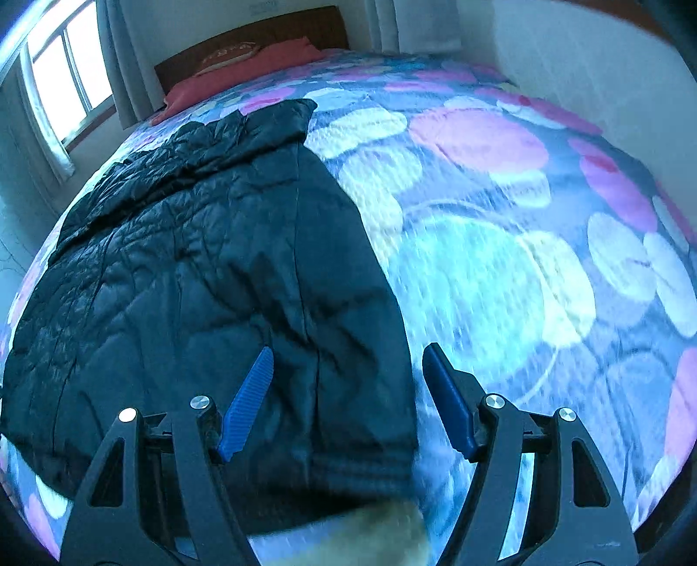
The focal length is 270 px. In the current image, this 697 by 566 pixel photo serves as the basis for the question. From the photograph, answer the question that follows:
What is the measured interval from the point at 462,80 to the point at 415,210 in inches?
19.26

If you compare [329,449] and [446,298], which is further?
[446,298]

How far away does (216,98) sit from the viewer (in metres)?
0.789

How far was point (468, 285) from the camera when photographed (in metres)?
0.148

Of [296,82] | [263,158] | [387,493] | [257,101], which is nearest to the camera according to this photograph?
[387,493]

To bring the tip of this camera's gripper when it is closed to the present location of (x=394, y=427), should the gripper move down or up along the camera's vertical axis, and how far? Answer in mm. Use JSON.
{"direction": "down", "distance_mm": 26}

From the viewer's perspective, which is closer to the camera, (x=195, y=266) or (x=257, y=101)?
(x=195, y=266)

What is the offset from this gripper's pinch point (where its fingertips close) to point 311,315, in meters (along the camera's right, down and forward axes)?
(-0.021, -0.020, 0.008)

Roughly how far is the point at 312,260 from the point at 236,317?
0.056 metres

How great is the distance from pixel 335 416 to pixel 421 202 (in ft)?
0.514

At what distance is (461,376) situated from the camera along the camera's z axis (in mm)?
86

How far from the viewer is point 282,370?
0.407 ft

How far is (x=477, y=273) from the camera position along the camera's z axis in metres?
0.151

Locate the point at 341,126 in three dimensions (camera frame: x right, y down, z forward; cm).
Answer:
(-1.1, -19.7, 29.7)

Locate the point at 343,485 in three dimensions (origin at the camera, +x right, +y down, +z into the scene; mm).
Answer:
(-3, 89, 94)

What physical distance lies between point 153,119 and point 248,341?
5.279ft

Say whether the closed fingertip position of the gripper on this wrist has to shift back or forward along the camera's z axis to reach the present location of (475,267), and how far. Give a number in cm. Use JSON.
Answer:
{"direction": "forward", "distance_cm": 2.5}

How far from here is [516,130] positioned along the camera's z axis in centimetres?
24.5

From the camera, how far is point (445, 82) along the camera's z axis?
41.1 centimetres

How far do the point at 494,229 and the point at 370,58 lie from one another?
1032 millimetres

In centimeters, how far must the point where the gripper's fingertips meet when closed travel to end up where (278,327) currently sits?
4.2

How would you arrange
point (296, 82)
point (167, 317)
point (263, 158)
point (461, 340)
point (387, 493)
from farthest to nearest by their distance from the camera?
1. point (296, 82)
2. point (263, 158)
3. point (167, 317)
4. point (461, 340)
5. point (387, 493)

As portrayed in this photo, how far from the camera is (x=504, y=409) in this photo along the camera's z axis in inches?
2.60

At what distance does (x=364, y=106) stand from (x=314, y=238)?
29.8cm

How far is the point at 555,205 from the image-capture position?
17.0 centimetres

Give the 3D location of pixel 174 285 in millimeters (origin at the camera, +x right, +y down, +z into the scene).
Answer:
(-126, 2, 164)

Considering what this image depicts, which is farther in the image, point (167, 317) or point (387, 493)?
point (167, 317)
